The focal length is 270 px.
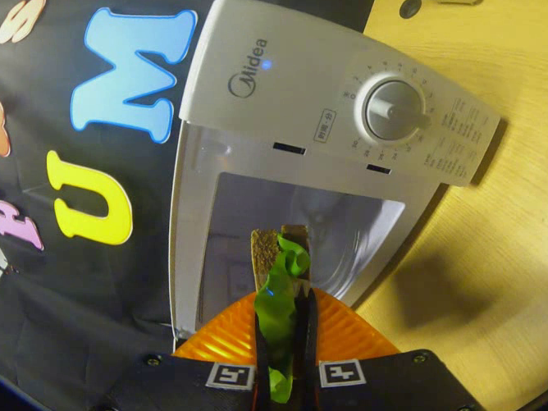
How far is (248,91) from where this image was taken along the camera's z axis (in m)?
0.116

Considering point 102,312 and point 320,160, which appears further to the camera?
point 102,312

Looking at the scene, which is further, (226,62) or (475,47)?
(475,47)

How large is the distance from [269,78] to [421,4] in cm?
39.6

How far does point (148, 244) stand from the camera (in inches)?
29.18

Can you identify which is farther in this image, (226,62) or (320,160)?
(320,160)

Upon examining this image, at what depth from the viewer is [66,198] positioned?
2.061ft

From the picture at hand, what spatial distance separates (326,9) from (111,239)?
2.968 feet

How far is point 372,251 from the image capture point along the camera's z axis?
0.291 m

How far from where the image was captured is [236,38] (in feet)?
0.322

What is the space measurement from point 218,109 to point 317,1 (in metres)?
0.531

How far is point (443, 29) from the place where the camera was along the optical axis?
22.6 cm

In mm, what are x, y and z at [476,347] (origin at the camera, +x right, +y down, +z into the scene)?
(189, 163, 165)

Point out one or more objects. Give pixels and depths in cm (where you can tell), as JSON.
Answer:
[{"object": "orange plate", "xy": [222, 340]}, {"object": "open microwave", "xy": [280, 152], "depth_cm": 14.9}, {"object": "sandwich", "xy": [280, 267]}]

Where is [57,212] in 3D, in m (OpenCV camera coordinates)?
(-0.691, 0.044, 0.653)

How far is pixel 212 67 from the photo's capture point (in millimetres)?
106

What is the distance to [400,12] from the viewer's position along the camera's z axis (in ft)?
1.000

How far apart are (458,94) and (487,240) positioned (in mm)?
156
